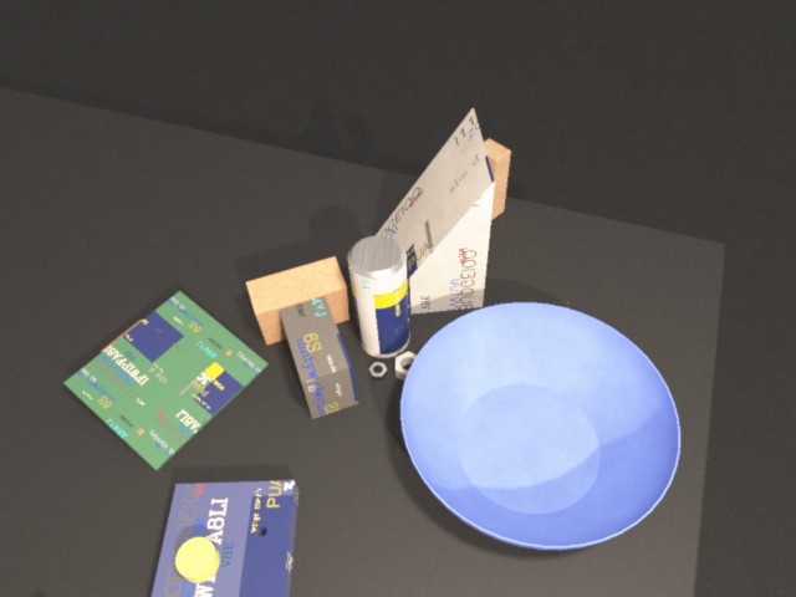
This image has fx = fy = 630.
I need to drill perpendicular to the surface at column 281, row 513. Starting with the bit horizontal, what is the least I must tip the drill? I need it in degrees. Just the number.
90
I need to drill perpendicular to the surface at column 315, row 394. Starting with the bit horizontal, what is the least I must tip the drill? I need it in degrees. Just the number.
0
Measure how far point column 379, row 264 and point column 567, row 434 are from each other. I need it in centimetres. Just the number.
23.6
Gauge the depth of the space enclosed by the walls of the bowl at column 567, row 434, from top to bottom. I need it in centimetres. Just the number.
6.6
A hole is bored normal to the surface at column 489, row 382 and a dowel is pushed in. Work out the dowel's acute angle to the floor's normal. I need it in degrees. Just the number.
39
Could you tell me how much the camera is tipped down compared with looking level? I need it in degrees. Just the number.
51
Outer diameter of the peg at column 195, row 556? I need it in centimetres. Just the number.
3.1
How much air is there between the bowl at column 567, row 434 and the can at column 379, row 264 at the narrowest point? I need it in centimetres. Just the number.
4.4
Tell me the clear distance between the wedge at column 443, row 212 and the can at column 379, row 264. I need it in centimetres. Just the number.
0.5
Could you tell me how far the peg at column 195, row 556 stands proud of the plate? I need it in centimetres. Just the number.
1.5
